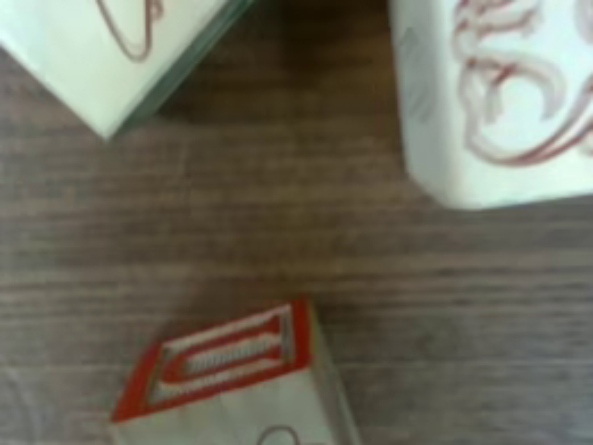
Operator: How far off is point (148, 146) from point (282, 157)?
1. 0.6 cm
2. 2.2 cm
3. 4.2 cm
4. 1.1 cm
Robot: 2
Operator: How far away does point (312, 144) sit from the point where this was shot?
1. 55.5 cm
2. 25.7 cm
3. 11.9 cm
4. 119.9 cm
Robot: 3
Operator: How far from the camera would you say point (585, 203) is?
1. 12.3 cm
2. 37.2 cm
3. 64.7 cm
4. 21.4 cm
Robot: 1
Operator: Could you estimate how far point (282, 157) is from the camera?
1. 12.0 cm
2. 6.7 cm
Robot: 1
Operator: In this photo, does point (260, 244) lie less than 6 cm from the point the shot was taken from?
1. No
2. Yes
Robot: 1
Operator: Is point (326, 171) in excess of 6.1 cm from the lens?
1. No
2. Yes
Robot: 2
